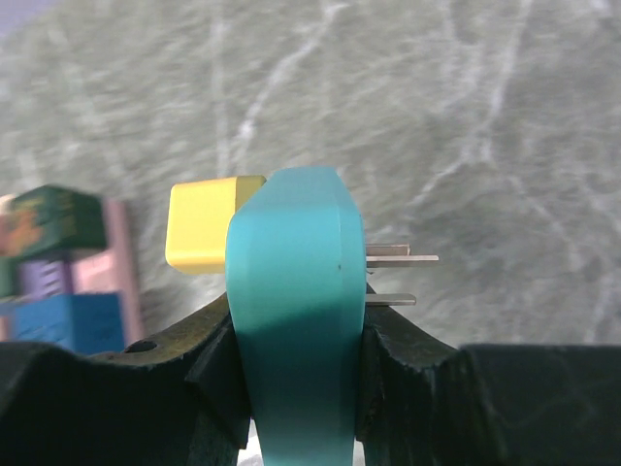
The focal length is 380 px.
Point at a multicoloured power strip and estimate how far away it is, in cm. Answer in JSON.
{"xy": [283, 237], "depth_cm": 8.4}
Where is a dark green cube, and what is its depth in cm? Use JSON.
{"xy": [54, 220], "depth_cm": 31.1}
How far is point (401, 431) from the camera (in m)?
0.06
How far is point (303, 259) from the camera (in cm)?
8.3
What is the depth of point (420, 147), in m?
0.32
